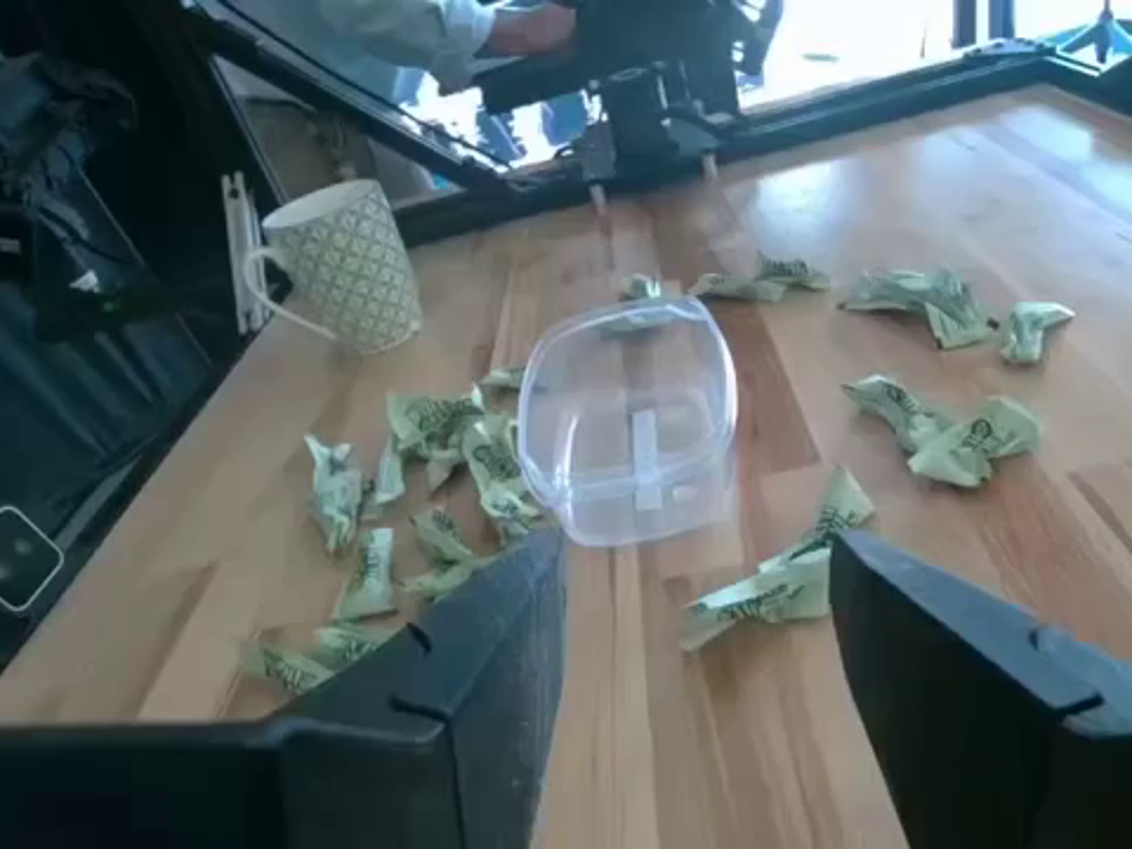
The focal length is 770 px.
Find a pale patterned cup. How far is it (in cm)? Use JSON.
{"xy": [336, 248], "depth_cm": 49.7}
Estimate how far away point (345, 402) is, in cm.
49.7
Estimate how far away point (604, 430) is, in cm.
40.2
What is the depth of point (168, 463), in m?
0.486
